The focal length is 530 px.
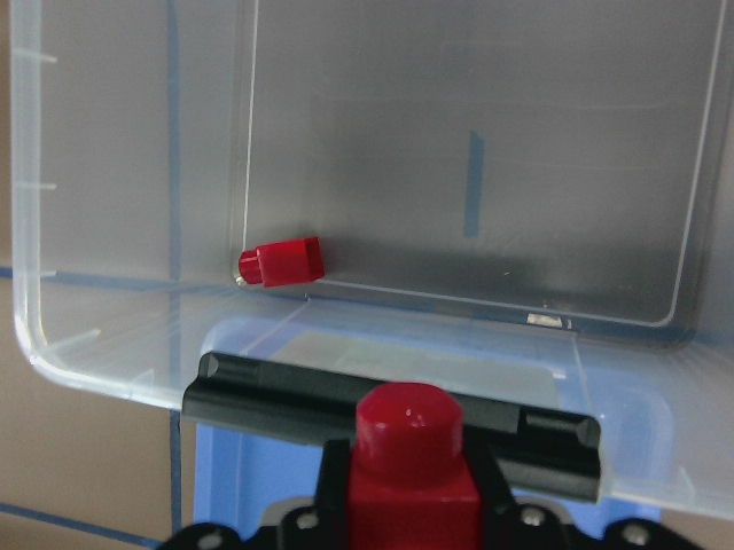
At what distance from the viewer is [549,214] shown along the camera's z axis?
0.355 metres

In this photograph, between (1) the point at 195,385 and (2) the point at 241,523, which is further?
(2) the point at 241,523

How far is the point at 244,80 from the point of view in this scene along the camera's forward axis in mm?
398

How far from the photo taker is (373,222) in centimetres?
38.6

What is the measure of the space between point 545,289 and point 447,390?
0.502ft

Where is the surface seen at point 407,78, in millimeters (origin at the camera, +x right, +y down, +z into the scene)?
(25, -136, 368)

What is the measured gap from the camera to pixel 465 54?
356 mm

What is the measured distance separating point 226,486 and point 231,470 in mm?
13

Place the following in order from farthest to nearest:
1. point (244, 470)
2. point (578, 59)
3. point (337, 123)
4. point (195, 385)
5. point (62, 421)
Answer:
point (62, 421), point (244, 470), point (337, 123), point (578, 59), point (195, 385)

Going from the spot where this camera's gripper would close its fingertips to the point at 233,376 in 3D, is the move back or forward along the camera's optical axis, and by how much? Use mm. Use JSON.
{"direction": "forward", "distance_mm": 83}

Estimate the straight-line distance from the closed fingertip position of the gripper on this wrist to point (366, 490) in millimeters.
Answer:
40

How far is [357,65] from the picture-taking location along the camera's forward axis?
0.375m

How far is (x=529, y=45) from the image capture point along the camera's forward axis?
0.346 metres

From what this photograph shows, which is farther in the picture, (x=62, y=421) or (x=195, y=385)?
(x=62, y=421)

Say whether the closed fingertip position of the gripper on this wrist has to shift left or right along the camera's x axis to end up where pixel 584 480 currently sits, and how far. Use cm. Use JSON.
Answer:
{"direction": "right", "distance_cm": 6.9}

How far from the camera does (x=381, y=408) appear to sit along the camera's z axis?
0.130 meters

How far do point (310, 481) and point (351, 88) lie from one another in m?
0.306

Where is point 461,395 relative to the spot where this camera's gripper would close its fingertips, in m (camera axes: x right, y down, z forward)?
(0.026, -0.008, 0.061)

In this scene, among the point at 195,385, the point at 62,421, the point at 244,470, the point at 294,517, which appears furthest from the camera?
the point at 62,421

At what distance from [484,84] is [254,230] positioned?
19.9 cm

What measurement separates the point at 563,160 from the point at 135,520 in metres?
0.471

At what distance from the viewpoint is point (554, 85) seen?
34.5 centimetres

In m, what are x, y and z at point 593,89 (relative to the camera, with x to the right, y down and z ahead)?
(0.142, -0.119, 0.340)

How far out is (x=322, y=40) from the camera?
0.379 meters

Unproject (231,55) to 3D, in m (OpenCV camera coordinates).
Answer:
(-0.106, -0.165, 0.398)

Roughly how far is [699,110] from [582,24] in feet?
0.296

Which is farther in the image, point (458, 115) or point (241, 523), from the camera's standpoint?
point (241, 523)
